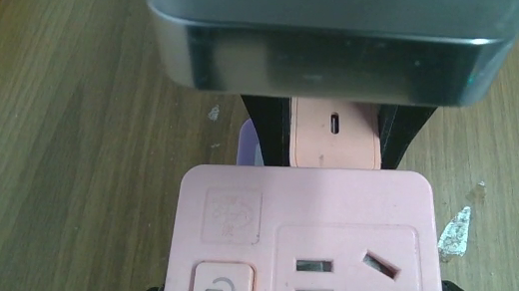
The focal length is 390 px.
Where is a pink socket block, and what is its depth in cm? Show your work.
Location: (326, 251)
Opposite edges: (166, 285), (440, 285)
Apparent span = 440 − 166 = 274 px
True span ≈ 5.7 cm
Distance = focal length × true span / apparent span = 390 × 5.7 / 274 = 8.1 cm
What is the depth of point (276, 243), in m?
0.084
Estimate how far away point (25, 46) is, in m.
0.212
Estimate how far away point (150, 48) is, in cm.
21.7
